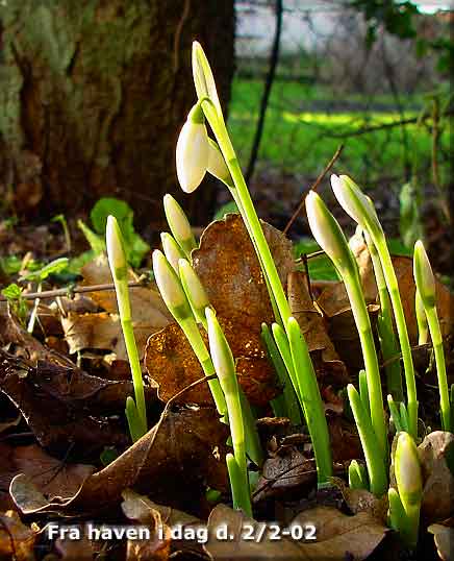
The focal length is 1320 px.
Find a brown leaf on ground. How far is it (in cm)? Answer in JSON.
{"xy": [154, 466], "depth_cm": 41.0}
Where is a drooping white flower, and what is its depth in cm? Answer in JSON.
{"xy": [193, 151], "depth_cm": 39.3}
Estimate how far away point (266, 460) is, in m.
0.424
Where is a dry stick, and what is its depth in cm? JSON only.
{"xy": [314, 187], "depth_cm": 45.5}
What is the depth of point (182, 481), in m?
0.418
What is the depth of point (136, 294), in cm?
55.2
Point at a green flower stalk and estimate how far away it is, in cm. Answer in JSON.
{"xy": [236, 177], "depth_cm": 39.0}
